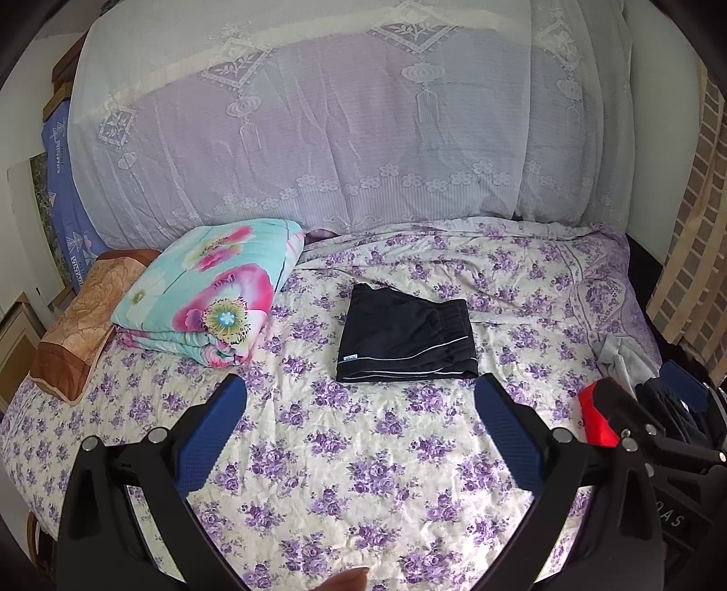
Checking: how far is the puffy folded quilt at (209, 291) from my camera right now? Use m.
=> 0.522
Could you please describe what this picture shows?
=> A gripper reaches over a bed with a purple floral sheet, on which lie a folded dark garment, a folded turquoise floral quilt and a brown pillow, with a patterned pale cloth hanging behind.
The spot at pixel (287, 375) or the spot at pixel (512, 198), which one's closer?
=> spot at pixel (287, 375)
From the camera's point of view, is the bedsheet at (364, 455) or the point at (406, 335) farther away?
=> point at (406, 335)
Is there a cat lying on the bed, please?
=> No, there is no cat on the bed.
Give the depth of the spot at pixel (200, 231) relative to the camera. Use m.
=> 0.737
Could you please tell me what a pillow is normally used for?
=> Resting one's head
